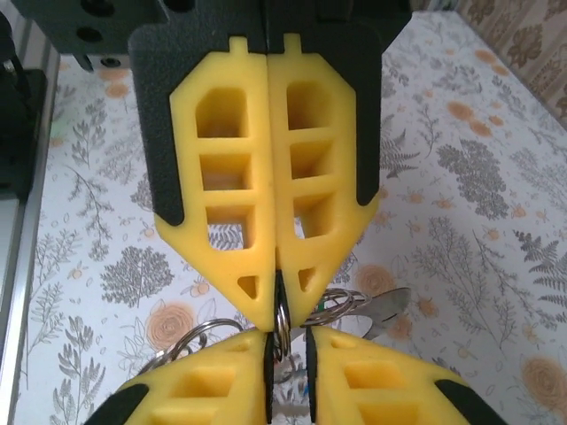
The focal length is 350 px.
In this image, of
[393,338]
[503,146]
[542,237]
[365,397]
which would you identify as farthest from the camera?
[503,146]

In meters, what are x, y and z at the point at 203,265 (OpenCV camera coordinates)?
(-0.018, 0.012, 0.076)

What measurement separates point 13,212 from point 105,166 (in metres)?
0.095

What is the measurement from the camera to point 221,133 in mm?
84

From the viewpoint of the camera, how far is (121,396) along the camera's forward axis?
61 mm

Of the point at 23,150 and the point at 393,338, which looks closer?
the point at 393,338

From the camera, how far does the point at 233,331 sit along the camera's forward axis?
298 millimetres

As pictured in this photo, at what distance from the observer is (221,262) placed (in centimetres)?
7.7

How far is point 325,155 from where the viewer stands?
83mm

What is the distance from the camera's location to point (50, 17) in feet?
0.252

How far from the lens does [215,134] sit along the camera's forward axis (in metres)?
0.083

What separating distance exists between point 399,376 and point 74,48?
0.360ft

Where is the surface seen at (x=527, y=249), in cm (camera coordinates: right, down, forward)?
(27.3, 4.2, 38.7)

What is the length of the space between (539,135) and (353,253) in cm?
37.1

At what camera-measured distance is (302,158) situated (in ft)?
0.275

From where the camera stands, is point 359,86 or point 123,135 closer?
point 359,86

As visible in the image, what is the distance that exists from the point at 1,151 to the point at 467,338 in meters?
0.505
